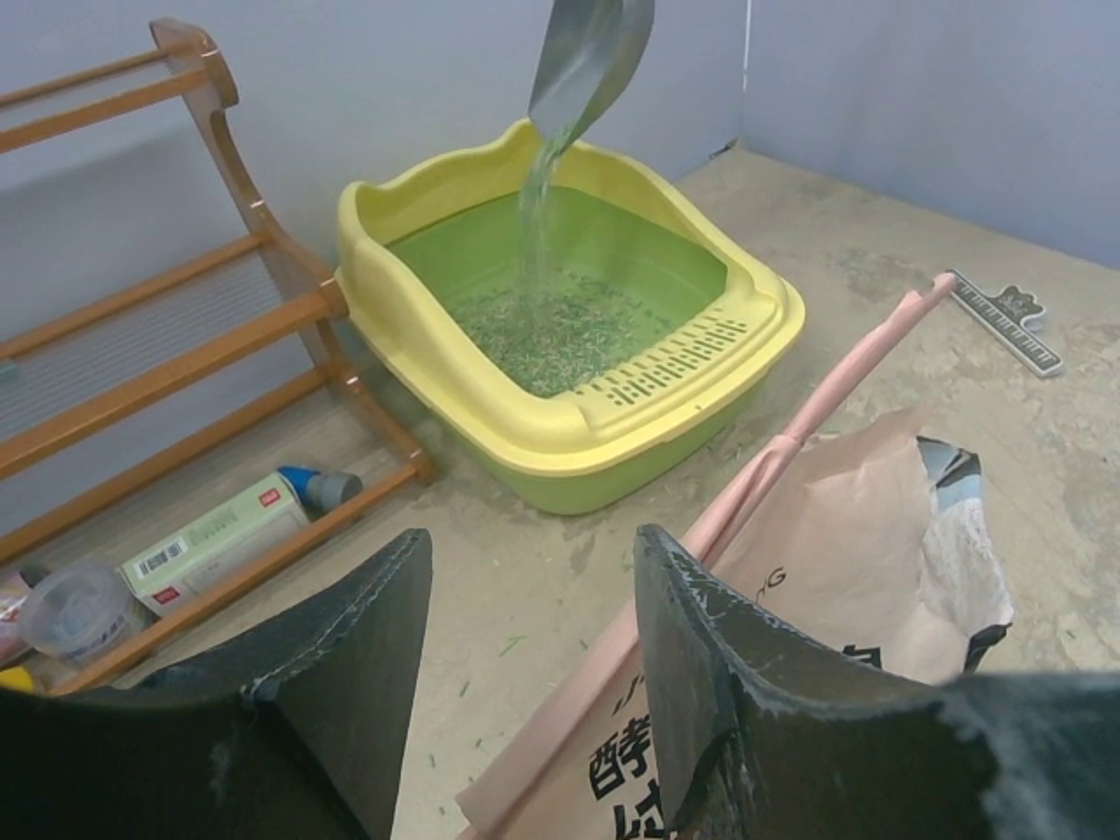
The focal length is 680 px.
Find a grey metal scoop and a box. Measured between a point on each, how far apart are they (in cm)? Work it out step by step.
Grey metal scoop: pixel (597, 39), depth ≈ 45.2 cm
Box: pixel (196, 559), depth ≈ 44.1 cm
Offset in the image plane ≈ 43.4 cm
Depth offset = 45.2 - 44.1 = 1.1 cm
Straight-line distance = √(offset in the image plane² + depth offset²) = √(43.4² + 1.1²) = 43.4 cm
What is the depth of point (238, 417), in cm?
59.3
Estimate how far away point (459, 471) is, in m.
0.544
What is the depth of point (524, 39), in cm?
65.1
